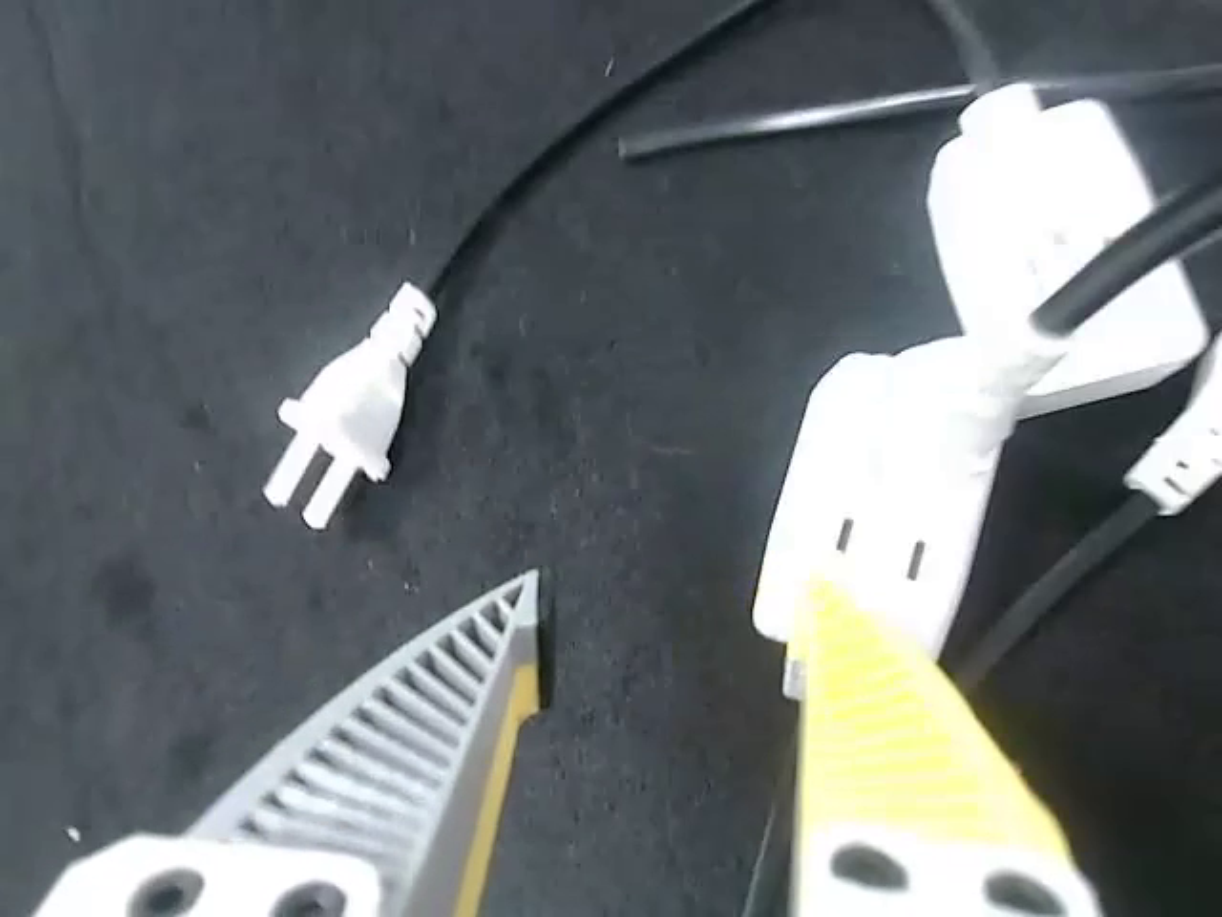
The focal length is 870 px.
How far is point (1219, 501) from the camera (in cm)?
14.4
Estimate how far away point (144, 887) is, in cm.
7.0
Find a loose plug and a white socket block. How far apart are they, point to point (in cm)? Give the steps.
Loose plug: at (346, 409), depth ≈ 17.2 cm
White socket block: at (879, 497), depth ≈ 14.4 cm
Offset in the image plane ≈ 9.7 cm
Depth offset = 17.2 - 14.4 = 2.8 cm
Distance = √(offset in the image plane² + depth offset²) = √(9.7² + 2.8²) = 10.1 cm
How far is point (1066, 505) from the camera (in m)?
0.149
